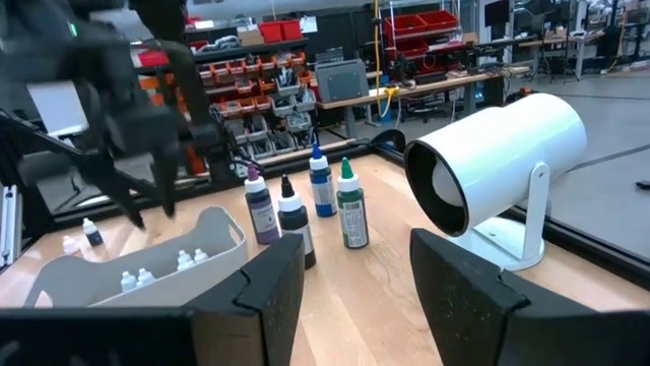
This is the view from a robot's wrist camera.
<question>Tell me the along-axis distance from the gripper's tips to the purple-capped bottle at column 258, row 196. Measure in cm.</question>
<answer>32.8 cm</answer>
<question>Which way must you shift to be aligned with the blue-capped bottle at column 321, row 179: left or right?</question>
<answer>Left</answer>
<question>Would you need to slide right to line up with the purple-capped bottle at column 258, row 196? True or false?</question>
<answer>False</answer>
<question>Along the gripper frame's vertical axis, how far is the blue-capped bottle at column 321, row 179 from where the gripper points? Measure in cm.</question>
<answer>11.8 cm down</answer>
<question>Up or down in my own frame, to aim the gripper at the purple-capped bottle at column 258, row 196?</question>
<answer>Down</answer>
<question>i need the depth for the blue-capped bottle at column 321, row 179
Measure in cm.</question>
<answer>51.2 cm</answer>
